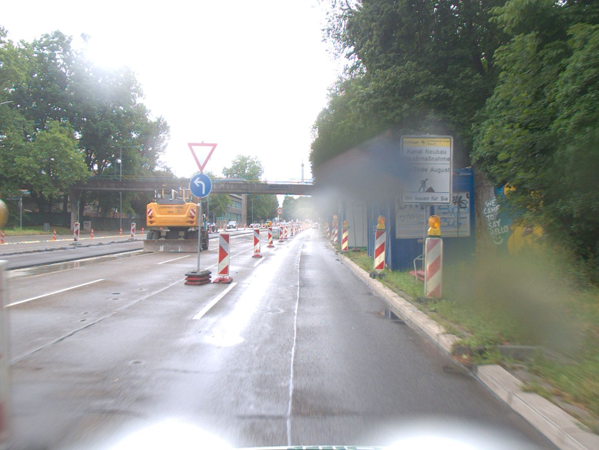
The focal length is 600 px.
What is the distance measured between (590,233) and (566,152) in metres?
2.13

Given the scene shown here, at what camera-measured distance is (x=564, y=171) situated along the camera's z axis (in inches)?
536

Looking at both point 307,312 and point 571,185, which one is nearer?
point 307,312

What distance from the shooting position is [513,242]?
73.6 feet

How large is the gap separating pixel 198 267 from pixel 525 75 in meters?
11.6

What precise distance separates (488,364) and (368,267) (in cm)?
1339

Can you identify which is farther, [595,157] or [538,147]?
[538,147]

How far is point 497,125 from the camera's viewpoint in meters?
15.2

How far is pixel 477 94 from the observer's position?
25256mm

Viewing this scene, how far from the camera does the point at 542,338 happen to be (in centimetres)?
758

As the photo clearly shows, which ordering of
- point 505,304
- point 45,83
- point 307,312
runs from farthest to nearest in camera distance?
point 45,83, point 307,312, point 505,304

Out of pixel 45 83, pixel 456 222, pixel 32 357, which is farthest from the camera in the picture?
pixel 45 83

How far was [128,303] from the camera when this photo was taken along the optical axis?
11.4 m

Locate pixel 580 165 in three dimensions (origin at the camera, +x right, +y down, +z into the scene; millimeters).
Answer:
(5672, -1146, 12185)

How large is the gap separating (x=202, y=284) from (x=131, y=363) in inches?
339

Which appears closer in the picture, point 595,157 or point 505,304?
point 505,304

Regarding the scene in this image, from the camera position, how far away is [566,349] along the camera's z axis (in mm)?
6136

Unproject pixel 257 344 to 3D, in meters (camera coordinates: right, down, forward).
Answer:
(-0.55, 1.49, 7.93)

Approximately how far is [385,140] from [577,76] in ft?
43.1

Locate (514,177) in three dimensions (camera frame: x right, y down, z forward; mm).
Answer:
(5394, -1123, 15124)

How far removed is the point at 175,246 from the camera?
3048cm

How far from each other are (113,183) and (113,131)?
20.8ft

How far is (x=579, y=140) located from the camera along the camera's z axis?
12210 millimetres
